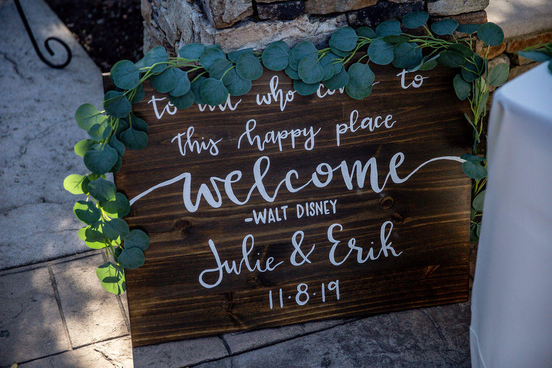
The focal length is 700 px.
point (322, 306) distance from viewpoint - 1.34 meters.
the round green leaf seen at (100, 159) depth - 1.15 meters.
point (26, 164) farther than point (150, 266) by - 0.59 meters.
